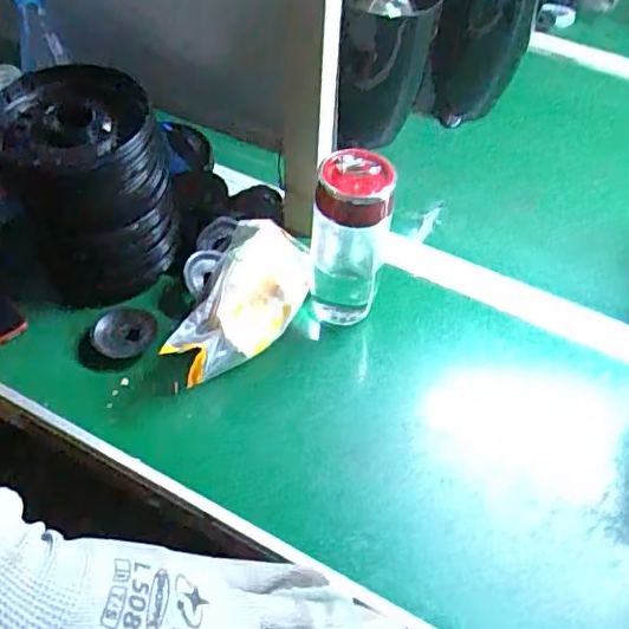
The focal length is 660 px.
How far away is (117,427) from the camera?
1.938 ft

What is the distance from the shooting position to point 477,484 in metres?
0.57

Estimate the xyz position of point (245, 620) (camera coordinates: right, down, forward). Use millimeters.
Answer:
(-25, 109, 236)

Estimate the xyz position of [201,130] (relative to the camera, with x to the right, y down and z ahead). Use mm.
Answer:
(-137, -223, 804)

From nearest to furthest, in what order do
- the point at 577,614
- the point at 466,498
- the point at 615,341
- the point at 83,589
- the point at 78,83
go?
the point at 83,589
the point at 577,614
the point at 466,498
the point at 78,83
the point at 615,341

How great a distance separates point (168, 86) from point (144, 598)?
0.95 m

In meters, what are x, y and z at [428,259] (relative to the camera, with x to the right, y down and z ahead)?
(0.130, -0.063, 0.755)

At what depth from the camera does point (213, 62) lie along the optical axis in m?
1.03

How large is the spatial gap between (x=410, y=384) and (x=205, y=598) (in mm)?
423

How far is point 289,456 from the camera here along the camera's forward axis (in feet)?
1.89

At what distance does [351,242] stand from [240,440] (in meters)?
0.20

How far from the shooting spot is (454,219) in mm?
820

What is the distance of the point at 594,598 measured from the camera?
1.674ft

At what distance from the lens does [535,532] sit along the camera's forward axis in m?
0.54

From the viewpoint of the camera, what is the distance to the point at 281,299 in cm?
65.2

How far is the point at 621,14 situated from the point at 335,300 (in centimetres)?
88.0

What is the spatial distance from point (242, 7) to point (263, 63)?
0.528 ft

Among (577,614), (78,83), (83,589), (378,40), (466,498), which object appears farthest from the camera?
(378,40)

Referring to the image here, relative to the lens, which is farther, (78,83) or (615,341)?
(615,341)

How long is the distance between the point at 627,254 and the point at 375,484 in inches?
17.80

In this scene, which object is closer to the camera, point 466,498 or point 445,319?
point 466,498

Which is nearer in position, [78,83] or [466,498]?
[466,498]

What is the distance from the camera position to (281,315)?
0.65 metres
